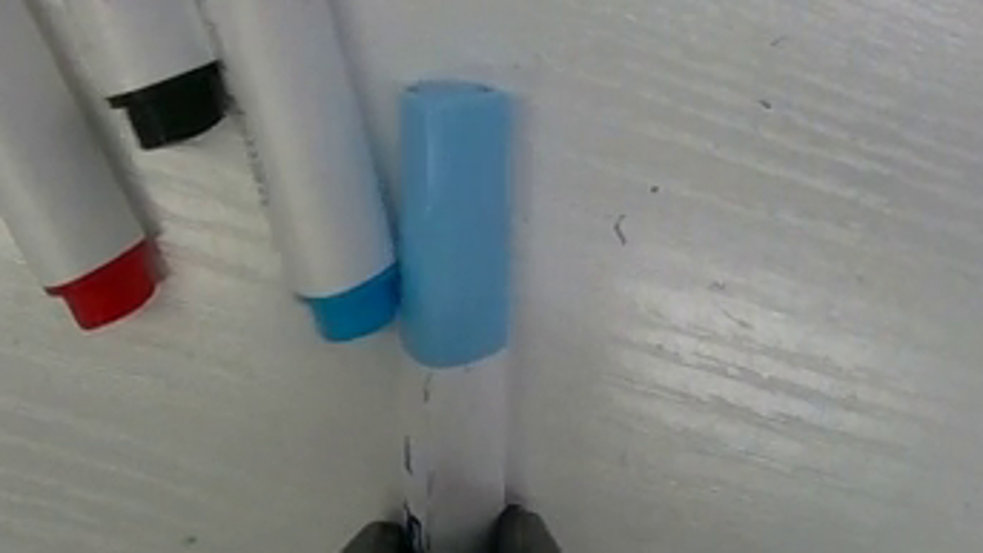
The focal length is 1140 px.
- How far off is the black cap seen at <173, 110> from whoever took this picture?
- ~12.2 centimeters
- How wide is the sky blue cap seen at <451, 124>, so I know how far to open the claw?
- ~1.2 centimeters
- The sky blue cap seen at <451, 124>, length end to end?
- ~3.2 centimeters
